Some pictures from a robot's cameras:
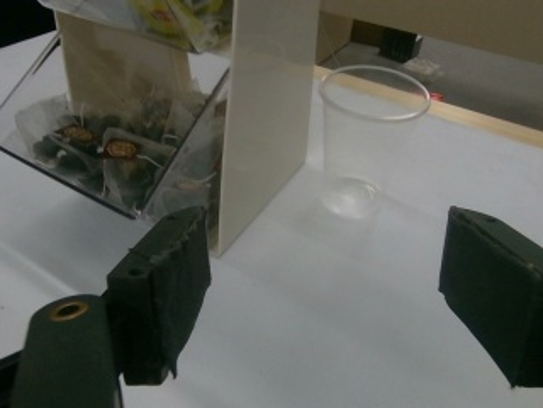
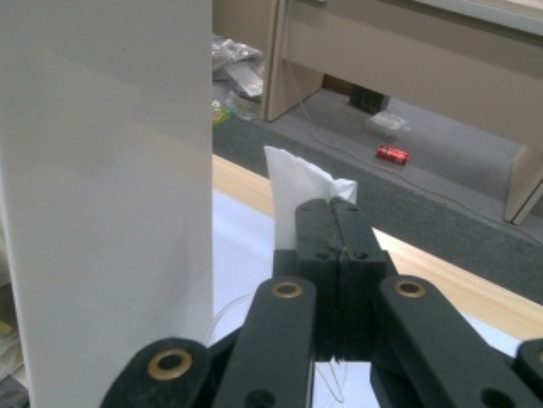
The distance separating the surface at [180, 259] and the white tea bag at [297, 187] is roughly 72 millimetres.
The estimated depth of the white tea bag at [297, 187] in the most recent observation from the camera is 133 millimetres.
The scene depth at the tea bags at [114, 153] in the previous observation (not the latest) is 221 millimetres.
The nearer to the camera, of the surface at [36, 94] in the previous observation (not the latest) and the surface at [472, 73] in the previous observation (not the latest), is the surface at [36, 94] in the previous observation (not the latest).
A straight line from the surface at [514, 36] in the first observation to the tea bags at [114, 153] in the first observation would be 1478 millimetres long.
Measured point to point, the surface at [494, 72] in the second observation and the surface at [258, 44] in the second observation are 923 millimetres apart.
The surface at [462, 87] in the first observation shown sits 1750 millimetres from the camera.
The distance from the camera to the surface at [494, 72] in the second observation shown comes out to 1165 millimetres.
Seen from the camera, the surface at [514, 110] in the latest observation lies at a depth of 1195 millimetres.
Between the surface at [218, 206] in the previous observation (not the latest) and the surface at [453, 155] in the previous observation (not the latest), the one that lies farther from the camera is the surface at [453, 155] in the previous observation (not the latest).
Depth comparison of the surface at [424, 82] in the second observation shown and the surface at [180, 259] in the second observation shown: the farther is the surface at [424, 82] in the second observation shown.
